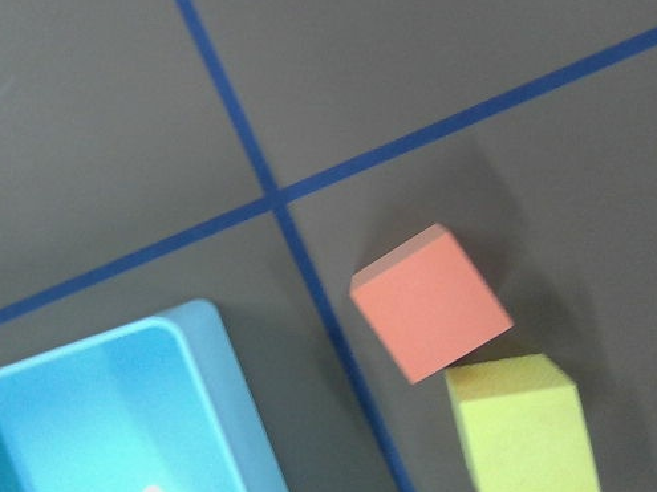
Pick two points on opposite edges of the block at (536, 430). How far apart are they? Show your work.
Physical size ≈ 6.5 cm
Edge pixels: (462, 447), (584, 420)
Size in pixels = √((584 - 462)² + (447 - 420)²) = 125 px
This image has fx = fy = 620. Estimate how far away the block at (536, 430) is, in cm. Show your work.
Depth = focal length · physical size / size in pixels = 620 · 6.5 / 125 = 32.2 cm
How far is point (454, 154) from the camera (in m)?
0.378
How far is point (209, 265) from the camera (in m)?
0.408
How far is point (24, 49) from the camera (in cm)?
41.3
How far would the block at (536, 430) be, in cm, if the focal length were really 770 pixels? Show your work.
Depth = focal length · physical size / size in pixels = 770 · 6.5 / 125 = 40.0 cm
